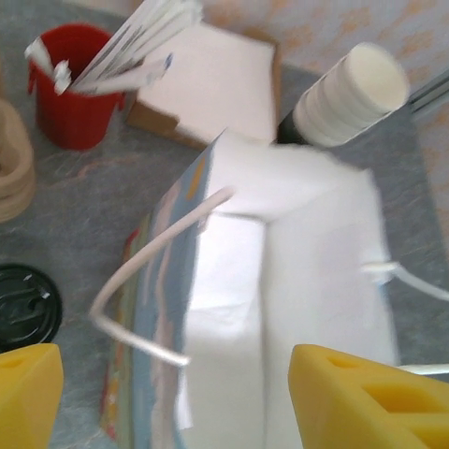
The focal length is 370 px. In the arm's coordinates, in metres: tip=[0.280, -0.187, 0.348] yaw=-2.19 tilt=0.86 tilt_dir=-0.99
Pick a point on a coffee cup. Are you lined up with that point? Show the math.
Coffee cup: pixel (345, 101)
Where the gripper would land if lowered vertically: (56, 355)
Error right in the image ~ 0.282 m
Error up in the image ~ 0.277 m
Image right, in the arm's axes = (cos(yaw), sin(yaw)) = (cos(-2.19), sin(-2.19)) = (-0.580, -0.814)
Image up, in the arm's axes = (-sin(yaw), cos(yaw)) = (0.814, -0.580)
Move = error right * image right + error up * image up = 0.282 * (-0.580, -0.814) + 0.277 * (0.814, -0.580) = (0.062, -0.390) m
Target = tip + move = (0.280, -0.187) + (0.062, -0.390) = (0.342, -0.577) m
Length of the move = sqrt(0.062**2 + (-0.390)**2) = 0.395 m
Lined up (within 0.02 m)? 0.395 >= 0.02, so no
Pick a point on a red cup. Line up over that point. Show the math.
Red cup: pixel (77, 89)
Where the gripper would land if lowered vertically: (56, 355)
Error right in the image ~ -0.013 m, after correcting for the viewing angle (in raw pixels, the point is right of the landing spot)
Error up in the image ~ 0.263 m
Image right, in the arm's axes = (cos(yaw), sin(yaw)) = (cos(-2.19), sin(-2.19)) = (-0.580, -0.814)
Image up, in the arm's axes = (-sin(yaw), cos(yaw)) = (0.814, -0.580)
Move = error right * image right + error up * image up = -0.013 * (-0.580, -0.814) + 0.263 * (0.814, -0.580) = (0.222, -0.142) m
Target = tip + move = (0.280, -0.187) + (0.222, -0.142) = (0.502, -0.329) m
Length of the move = sqrt(0.222**2 + (-0.142)**2) = 0.264 m
Already lined up (within 0.02 m)? 0.264 >= 0.02, so no
